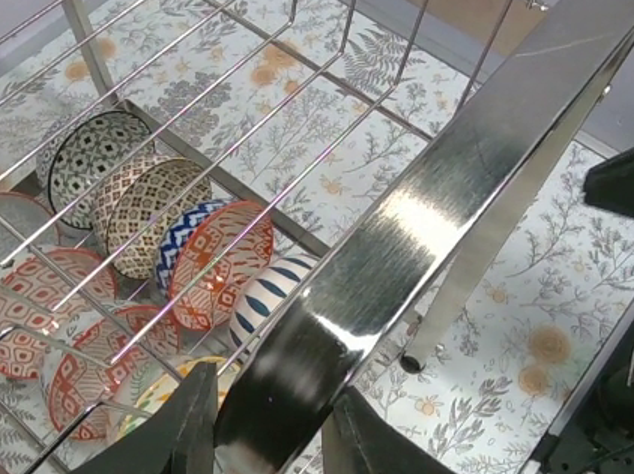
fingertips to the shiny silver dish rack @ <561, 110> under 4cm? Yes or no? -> No.
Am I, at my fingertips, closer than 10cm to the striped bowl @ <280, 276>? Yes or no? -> No.
